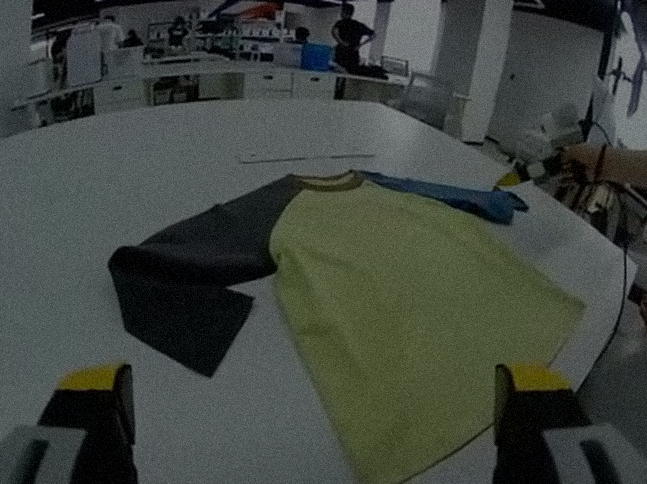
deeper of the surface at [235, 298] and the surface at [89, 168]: surface at [89, 168]
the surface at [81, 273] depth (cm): 26.0
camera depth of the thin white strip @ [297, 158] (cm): 57.8
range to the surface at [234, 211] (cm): 39.2
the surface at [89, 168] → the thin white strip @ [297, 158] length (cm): 41.6
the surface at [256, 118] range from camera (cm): 80.0
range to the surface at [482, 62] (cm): 348.5
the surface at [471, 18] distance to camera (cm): 320.8
